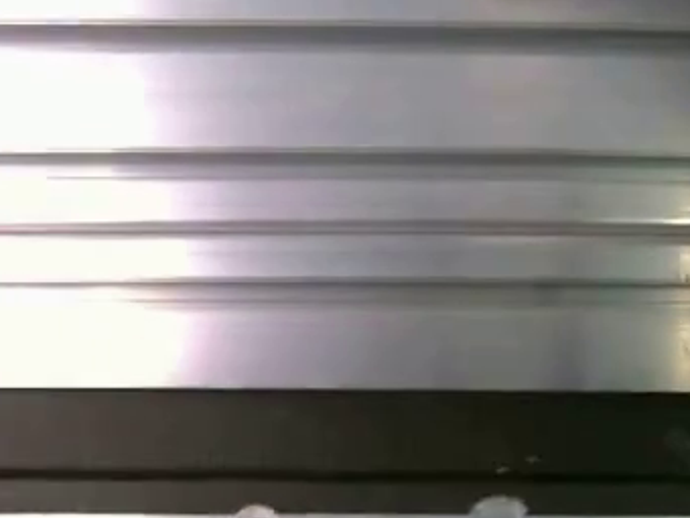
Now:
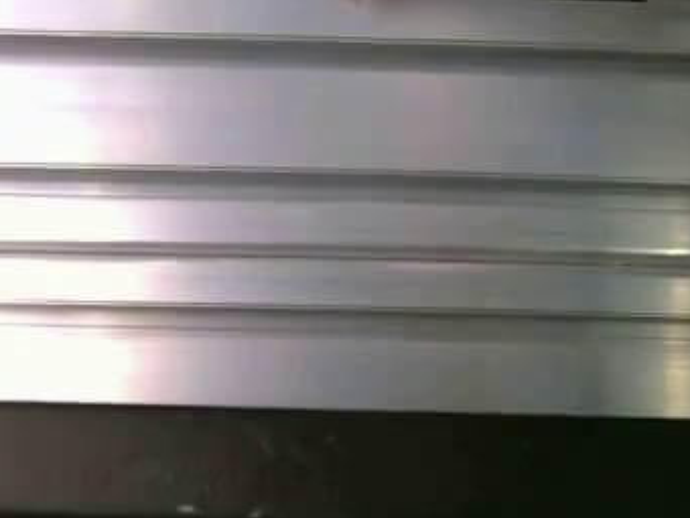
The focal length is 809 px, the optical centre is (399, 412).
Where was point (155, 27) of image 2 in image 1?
[296, 15]
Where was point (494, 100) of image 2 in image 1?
[621, 81]
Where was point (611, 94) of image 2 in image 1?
out of view
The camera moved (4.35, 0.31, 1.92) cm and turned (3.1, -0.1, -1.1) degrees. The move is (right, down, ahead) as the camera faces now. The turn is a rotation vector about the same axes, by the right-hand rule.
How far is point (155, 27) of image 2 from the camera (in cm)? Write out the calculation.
Same point in image 1: (296, 15)
Lens distortion: small
Without the rotation = (296, 15) rotated by (-3.1, 0.1, 1.1) degrees = (307, 66)
Parallax in x = 307 - 155 = 152 px
Pixels from centre = 307 - 399 = -92 px
Depth = (focal length * move right - pixels from centre * move ahead) / parallax = (809 * 4.35 - (-92) * 1.92) / 152 = (3519.15 - (-176.64)) / 152 = 3695.79 / 152 = 24.3 cm
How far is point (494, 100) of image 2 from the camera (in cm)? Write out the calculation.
Same point in image 1: (621, 81)
Lens distortion: small
Without the rotation = (621, 81) rotated by (-3.1, 0.1, 1.1) degrees = (624, 135)
Parallax in x = 624 - 494 = 130 px
Pixels from centre = 624 - 399 = 225 px
Depth = (focal length * move right - pixels from centre * move ahead) / parallax = (809 * 4.35 - 225 * 1.92) / 130 = (3519.15 - 432) / 130 = 3087.15 / 130 = 23.7 cm
